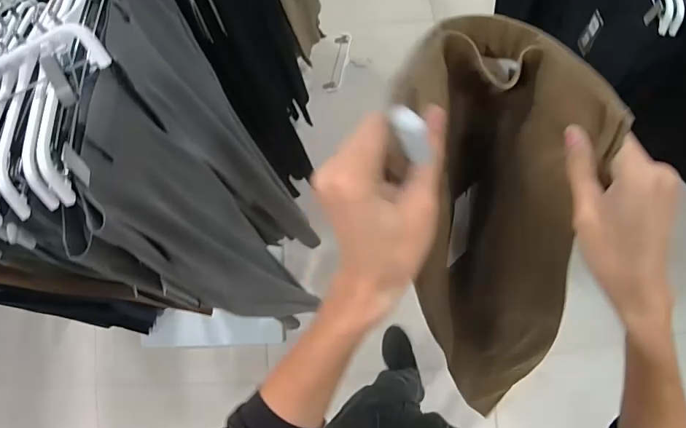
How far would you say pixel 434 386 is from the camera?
4.890 ft

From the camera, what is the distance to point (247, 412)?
0.370 meters

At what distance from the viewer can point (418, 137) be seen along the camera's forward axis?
243 mm

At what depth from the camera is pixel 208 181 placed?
2.476 feet

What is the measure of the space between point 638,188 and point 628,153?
1.00 inches

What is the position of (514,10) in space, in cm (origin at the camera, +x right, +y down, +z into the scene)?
(56.3, -72.8, 135.5)

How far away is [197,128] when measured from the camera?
74.7 cm

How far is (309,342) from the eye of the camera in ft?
1.089

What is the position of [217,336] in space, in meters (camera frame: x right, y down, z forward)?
(-0.496, 0.461, 1.644)

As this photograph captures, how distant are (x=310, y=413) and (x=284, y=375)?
40 millimetres

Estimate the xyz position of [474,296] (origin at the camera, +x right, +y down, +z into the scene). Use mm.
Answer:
(177, 110, 575)

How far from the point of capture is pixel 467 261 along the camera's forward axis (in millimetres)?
532

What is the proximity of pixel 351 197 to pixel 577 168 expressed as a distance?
14.8cm

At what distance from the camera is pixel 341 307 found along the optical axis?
313 mm

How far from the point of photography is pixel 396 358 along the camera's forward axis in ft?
4.991
